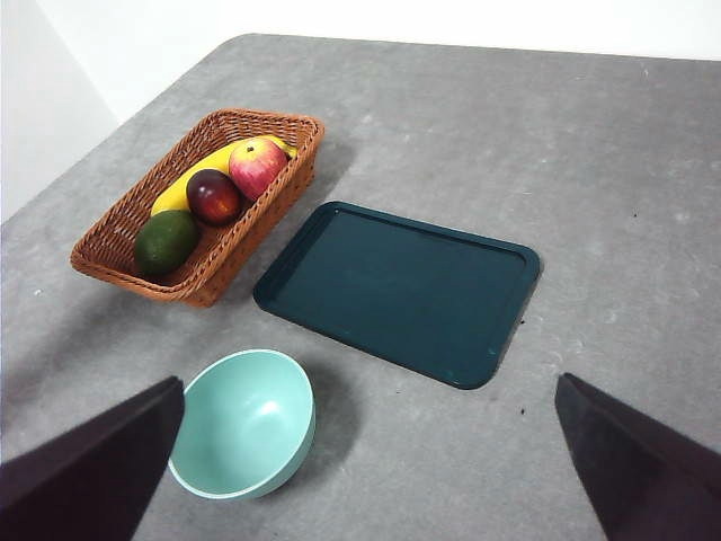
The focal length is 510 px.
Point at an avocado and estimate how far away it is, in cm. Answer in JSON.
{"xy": [165, 241], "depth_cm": 55.0}
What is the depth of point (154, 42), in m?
1.05
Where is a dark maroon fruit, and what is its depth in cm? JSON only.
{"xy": [212, 195], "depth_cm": 57.6}
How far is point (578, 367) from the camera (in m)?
0.42
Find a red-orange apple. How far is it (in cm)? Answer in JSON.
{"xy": [257, 168], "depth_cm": 57.7}
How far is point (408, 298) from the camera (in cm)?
49.8
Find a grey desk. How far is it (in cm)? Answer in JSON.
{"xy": [608, 169], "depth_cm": 55.3}
